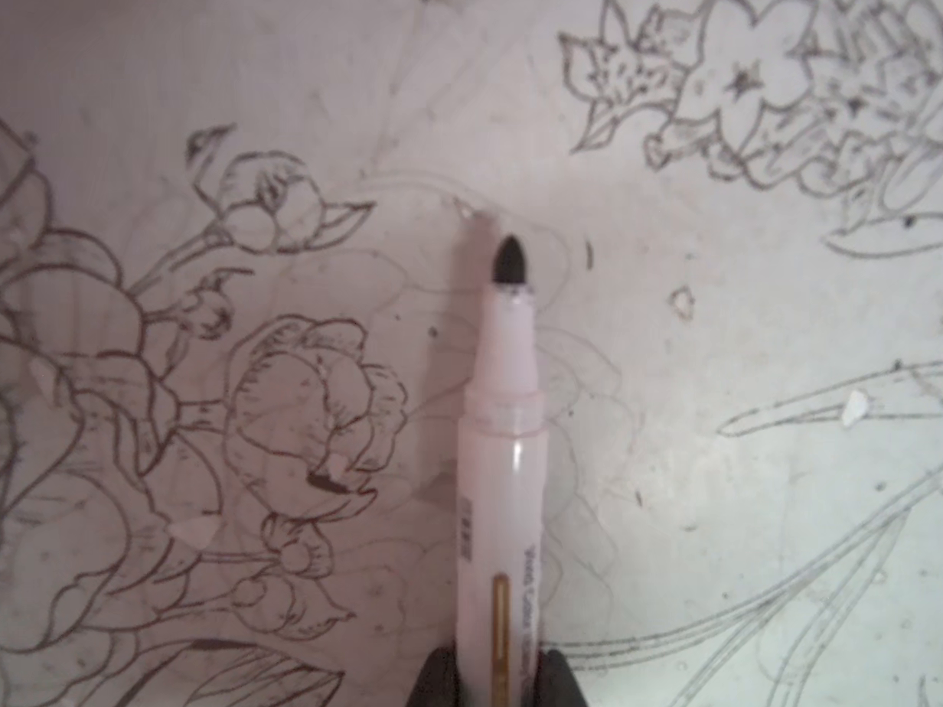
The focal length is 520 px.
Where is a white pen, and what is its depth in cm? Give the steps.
Position in the image: (501, 425)
Opposite edges: (457, 543), (540, 546)
Size in pixels = √((540 − 457)² + (546 − 543)²) = 83 px
Physical size ≈ 1.2 cm
Distance = focal length × physical size / size in pixels = 520 × 1.2 / 83 = 7.5 cm
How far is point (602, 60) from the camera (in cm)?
7.2
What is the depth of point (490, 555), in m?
0.076
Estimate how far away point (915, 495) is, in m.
0.095
